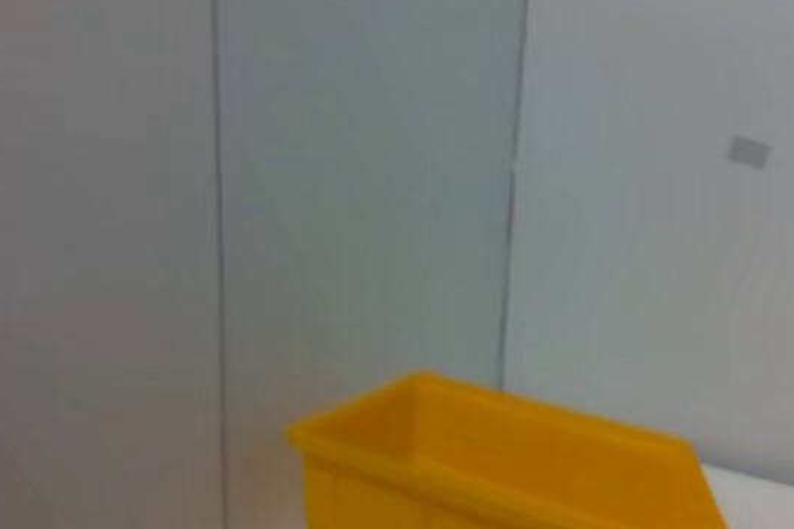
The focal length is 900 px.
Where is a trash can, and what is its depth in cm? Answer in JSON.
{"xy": [514, 516], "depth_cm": 44.1}
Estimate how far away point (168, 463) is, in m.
0.528
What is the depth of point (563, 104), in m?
0.820
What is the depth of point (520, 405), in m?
0.579
